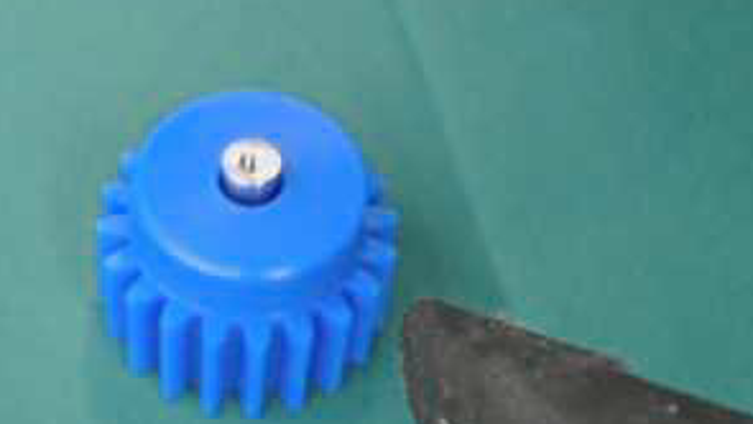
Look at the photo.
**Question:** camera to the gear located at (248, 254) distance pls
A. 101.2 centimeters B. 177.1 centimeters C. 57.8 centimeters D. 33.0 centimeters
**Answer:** D.

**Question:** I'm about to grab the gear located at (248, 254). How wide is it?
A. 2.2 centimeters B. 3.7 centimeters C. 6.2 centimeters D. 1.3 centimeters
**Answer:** C.

